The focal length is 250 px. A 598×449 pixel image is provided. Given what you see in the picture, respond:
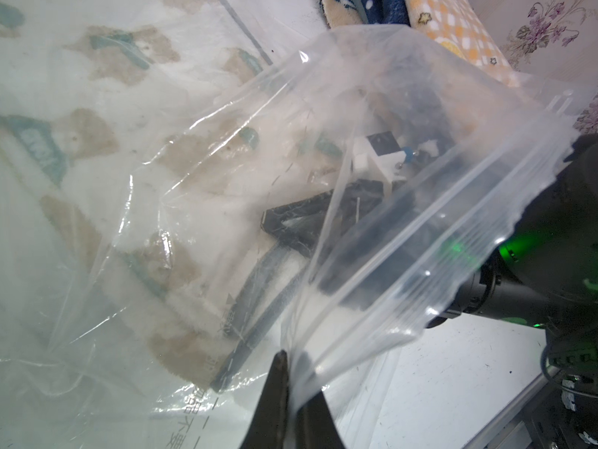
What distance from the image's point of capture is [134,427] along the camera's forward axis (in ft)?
0.55

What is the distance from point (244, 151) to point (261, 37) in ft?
0.59

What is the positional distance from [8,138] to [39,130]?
0.76 inches

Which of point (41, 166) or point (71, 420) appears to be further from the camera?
point (41, 166)

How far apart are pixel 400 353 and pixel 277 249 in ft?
0.57

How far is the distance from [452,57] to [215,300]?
0.41 meters

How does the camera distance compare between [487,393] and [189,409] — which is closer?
[189,409]

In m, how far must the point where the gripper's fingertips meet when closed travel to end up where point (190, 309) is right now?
0.13

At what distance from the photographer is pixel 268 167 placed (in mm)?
257

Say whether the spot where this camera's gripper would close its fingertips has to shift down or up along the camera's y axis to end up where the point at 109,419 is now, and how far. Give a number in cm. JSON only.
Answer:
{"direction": "down", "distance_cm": 7.1}

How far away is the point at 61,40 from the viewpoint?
22.7 cm

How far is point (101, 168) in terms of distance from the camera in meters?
0.21

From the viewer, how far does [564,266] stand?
5.31 inches

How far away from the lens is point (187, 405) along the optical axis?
0.595ft

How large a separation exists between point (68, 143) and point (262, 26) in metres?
0.28

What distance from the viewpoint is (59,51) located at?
8.78 inches

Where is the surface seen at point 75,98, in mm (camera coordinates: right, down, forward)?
(-197, -104, 216)

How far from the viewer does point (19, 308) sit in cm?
16.4

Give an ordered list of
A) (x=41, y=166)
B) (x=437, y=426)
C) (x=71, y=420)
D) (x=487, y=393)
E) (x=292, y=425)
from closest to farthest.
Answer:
(x=292, y=425) → (x=71, y=420) → (x=41, y=166) → (x=437, y=426) → (x=487, y=393)

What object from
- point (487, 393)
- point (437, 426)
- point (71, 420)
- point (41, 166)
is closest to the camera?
point (71, 420)

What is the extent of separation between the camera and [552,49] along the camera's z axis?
0.55m

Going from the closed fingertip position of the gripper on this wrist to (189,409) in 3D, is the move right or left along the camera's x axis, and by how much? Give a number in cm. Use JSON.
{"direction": "left", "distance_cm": 7.8}

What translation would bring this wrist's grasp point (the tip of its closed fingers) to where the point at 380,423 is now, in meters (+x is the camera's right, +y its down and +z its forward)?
(0.079, 0.128, 0.146)

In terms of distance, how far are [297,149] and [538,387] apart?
0.43m

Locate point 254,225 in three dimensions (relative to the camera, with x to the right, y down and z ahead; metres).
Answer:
(-0.041, 0.000, 0.231)

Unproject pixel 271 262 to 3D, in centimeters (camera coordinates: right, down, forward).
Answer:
(-2.5, 3.3, 23.0)
